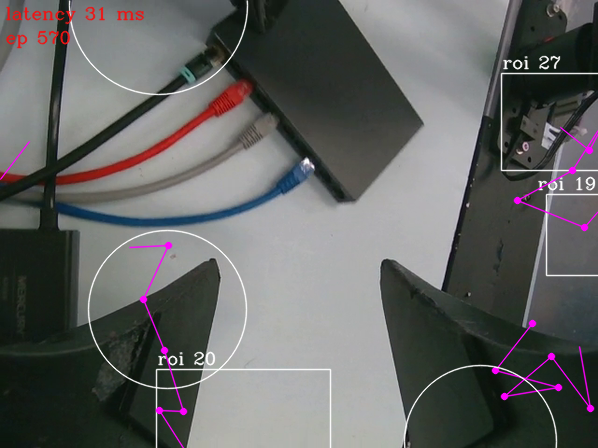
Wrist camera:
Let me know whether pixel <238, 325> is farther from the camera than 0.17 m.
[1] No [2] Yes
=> 2
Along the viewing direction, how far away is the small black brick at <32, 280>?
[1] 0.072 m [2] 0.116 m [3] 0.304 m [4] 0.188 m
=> 4
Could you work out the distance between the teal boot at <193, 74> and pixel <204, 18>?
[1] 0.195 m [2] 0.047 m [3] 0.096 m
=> 2
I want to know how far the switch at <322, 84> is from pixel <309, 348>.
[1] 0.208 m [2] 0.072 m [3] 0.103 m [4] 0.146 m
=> 1
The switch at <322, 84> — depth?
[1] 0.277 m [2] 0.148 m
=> 1
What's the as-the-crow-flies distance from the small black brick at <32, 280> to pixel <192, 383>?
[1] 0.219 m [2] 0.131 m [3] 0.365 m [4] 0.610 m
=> 2
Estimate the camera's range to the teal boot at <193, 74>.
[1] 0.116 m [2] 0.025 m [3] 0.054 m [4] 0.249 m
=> 4
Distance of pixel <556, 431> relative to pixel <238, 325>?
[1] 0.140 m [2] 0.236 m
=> 2
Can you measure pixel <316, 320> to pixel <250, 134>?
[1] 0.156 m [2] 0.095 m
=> 1
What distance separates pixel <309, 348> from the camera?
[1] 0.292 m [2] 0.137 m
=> 1
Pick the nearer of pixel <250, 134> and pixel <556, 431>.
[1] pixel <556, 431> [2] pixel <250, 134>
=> 1
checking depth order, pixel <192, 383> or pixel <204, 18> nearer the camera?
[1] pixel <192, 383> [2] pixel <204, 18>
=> 1
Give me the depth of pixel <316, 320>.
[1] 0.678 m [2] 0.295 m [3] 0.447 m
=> 2
